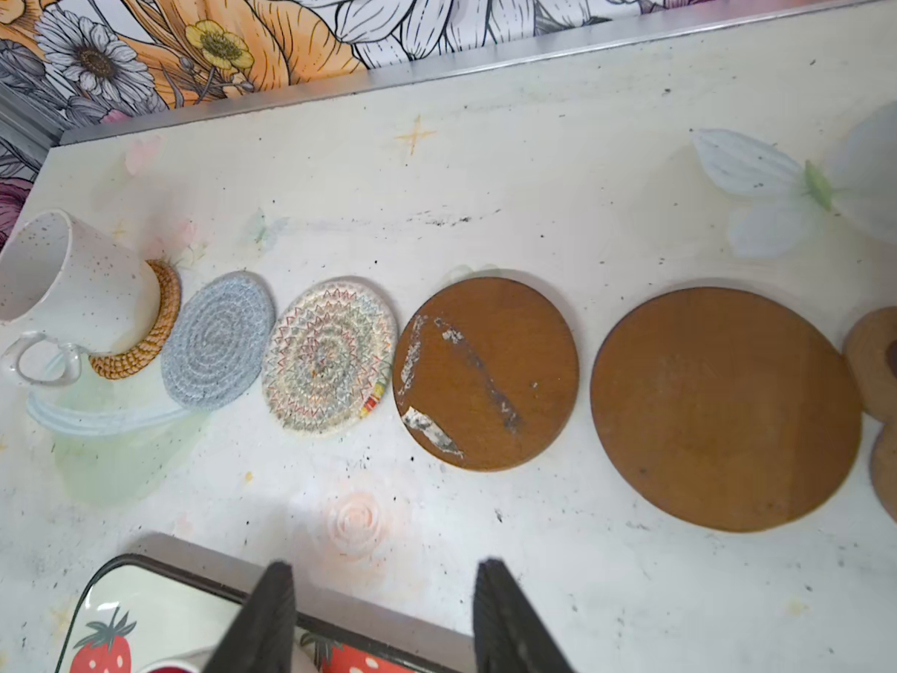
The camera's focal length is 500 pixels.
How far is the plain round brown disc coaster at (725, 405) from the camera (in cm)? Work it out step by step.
Real size ~ 10.9 cm
Edge pixels: (672, 515), (778, 303)
Size in pixels = sqrt((778 - 672)**2 + (515 - 303)**2) = 237 px
Depth = focal length * real size / size in pixels = 500 * 10.9 / 237 = 23.0 cm
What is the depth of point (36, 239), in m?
0.403
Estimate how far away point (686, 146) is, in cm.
30.3
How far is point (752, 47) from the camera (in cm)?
30.9
